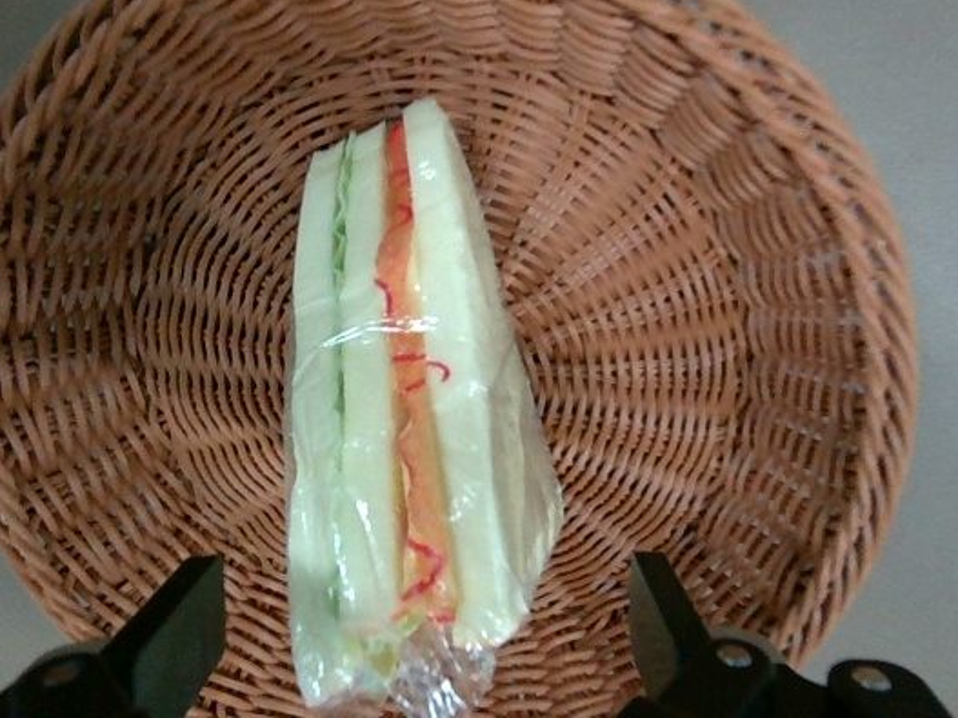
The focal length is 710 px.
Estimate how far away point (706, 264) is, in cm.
23.6
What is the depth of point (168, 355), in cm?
25.2
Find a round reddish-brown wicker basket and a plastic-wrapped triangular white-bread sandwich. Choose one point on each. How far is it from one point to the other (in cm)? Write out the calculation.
Round reddish-brown wicker basket: pixel (698, 253), depth ~ 23.6 cm
Plastic-wrapped triangular white-bread sandwich: pixel (424, 495), depth ~ 15.5 cm
Gap across the image ~ 9.8 cm
Depth gap = 23.6 - 15.5 = 8.1 cm
Straight-line distance = sqrt(gap across the image**2 + depth gap**2) = sqrt(9.8**2 + 8.1**2) = 12.7 cm
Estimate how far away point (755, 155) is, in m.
0.20
